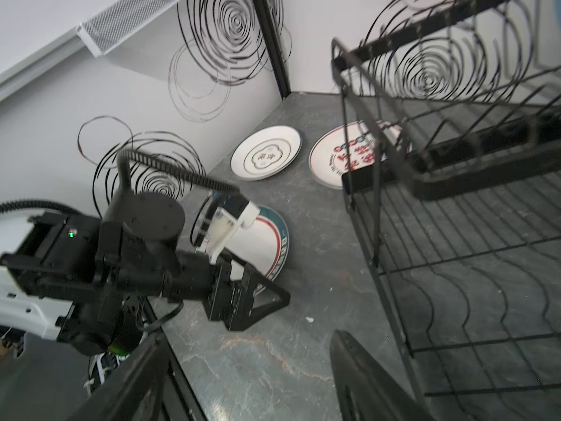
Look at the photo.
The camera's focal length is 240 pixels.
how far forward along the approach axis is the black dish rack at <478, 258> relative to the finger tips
about 6.8 inches
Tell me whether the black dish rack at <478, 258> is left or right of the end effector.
right
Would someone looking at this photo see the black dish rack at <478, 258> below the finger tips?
no
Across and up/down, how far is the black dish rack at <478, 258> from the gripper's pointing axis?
11.5 inches right, 3.7 inches down
